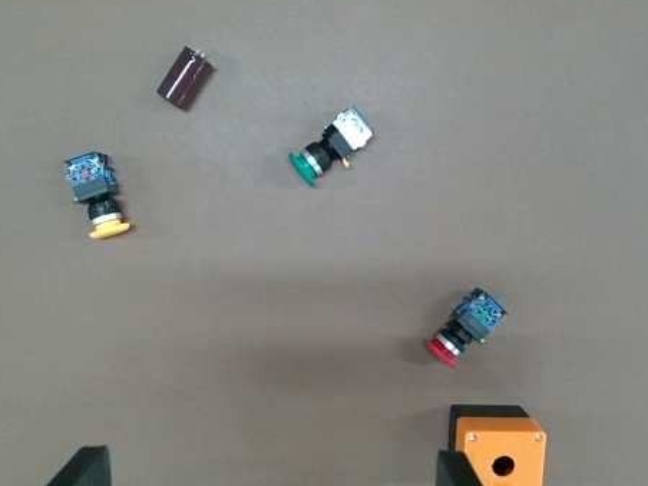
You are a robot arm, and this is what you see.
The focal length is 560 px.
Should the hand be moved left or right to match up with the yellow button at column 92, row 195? left
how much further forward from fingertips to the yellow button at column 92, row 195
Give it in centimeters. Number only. 37.4
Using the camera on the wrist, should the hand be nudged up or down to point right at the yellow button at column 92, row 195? up
